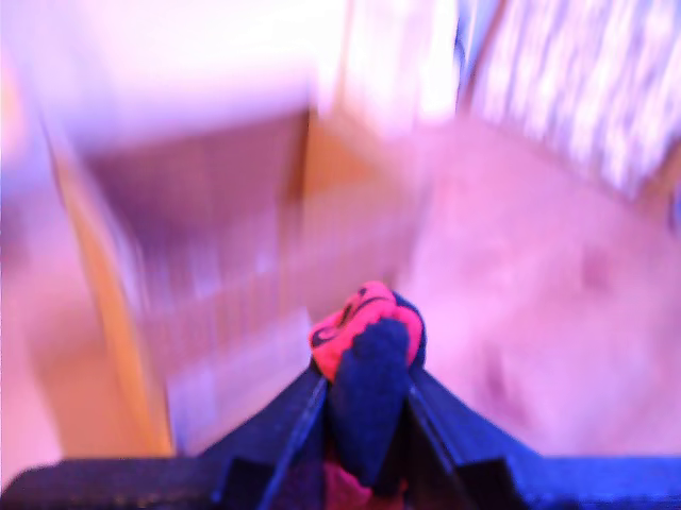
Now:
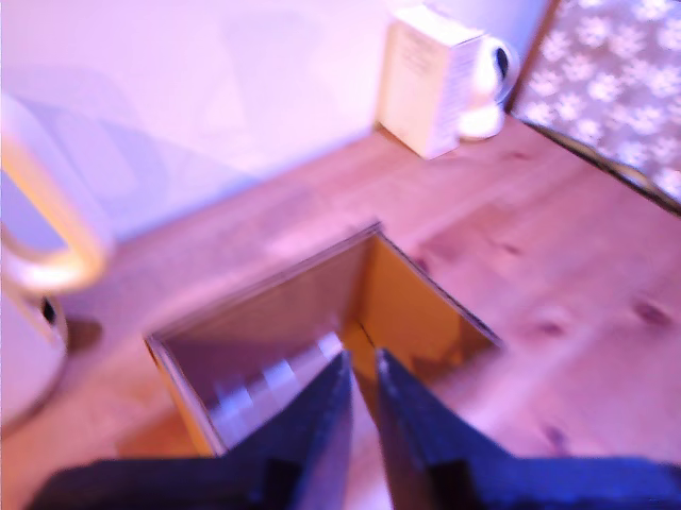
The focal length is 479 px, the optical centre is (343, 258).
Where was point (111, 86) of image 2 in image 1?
[95, 56]
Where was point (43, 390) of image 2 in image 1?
out of view
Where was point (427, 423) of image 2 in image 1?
on the gripper
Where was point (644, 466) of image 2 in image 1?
on the gripper
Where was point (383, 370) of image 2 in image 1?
on the gripper
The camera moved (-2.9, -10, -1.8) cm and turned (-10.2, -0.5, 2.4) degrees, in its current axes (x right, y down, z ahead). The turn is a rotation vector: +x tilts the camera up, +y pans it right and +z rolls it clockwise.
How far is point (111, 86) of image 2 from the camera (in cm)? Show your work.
Match in image 1: (95, 56)
Lens distortion: small
Without the rotation = (95, 56) rotated by (10.2, 0.5, -2.4) degrees = (66, -40)
Shift in y = -40 - 86 = -126 px
Pixels from centre = -40 - 258 = -298 px
Depth = (focal length * move down - pixels from centre * move ahead) / shift = (479 * (-10) - (-298) * (-1.8)) / (-126) = (-4790 - 536.4) / (-126) = -5326.4 / (-126) = 42.3 cm
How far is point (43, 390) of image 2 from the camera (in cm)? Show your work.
Match in image 1: out of view, so can't triangulate
Depth by eye ≈ 37.1 cm
